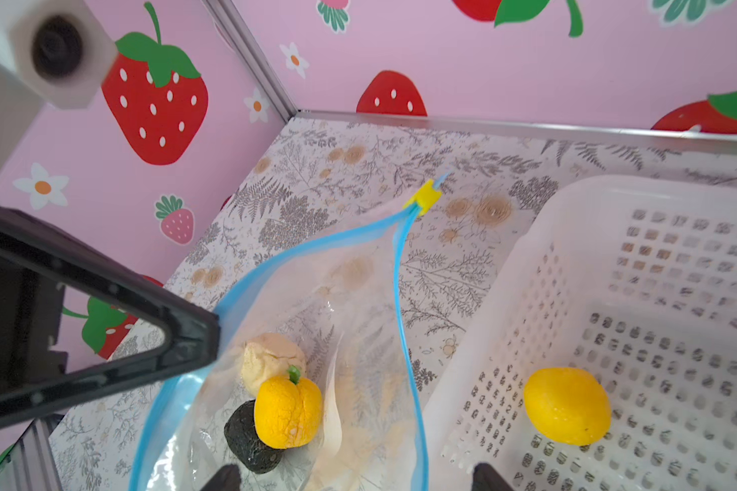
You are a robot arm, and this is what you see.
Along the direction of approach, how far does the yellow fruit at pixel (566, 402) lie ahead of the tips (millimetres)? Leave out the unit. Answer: 112
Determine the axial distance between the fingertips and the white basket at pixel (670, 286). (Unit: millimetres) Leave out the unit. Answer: 163
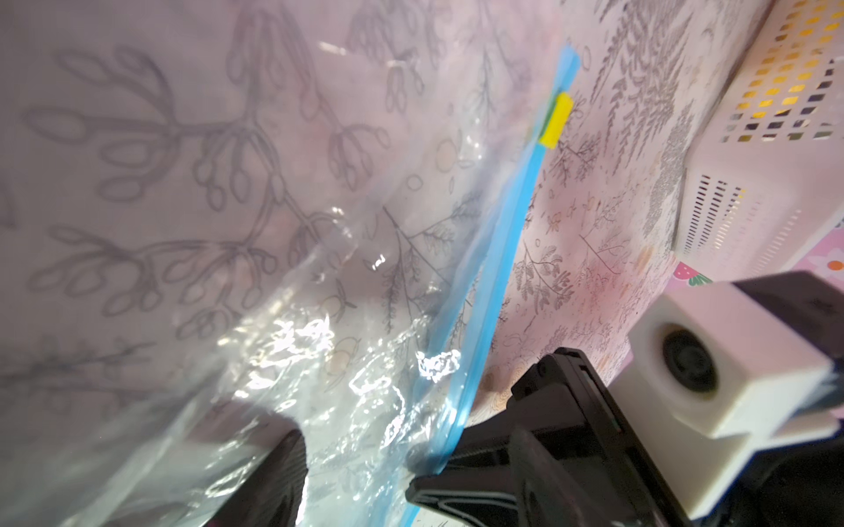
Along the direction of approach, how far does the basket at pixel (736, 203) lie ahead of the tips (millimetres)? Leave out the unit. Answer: 218
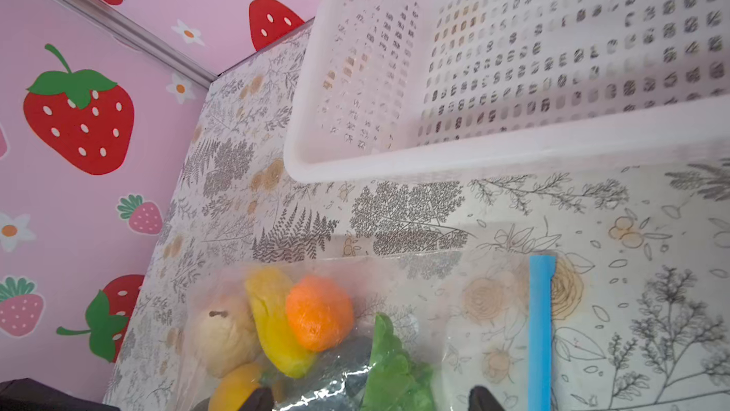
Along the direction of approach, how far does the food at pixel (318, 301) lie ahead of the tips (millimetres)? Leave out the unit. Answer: 155
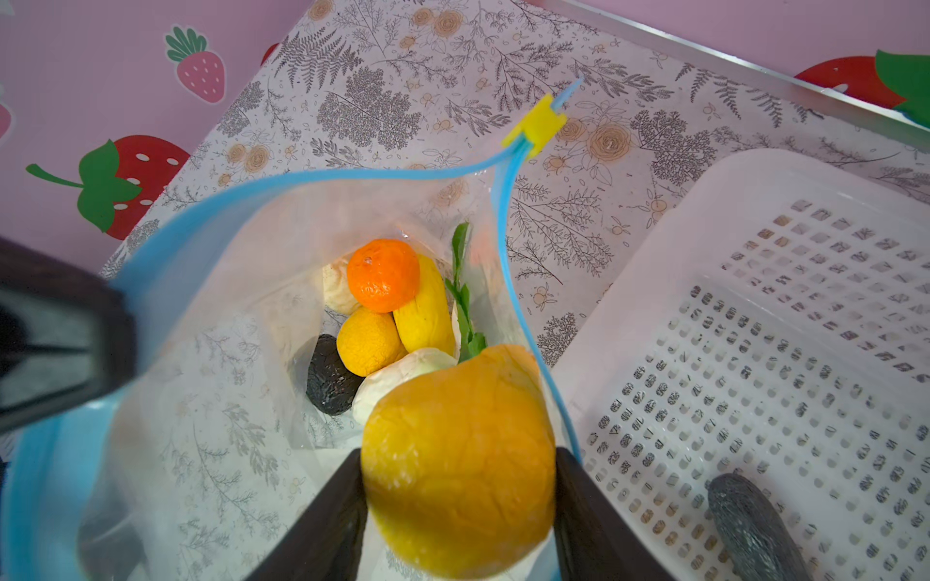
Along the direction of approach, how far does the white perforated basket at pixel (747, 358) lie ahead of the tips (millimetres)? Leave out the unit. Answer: 137
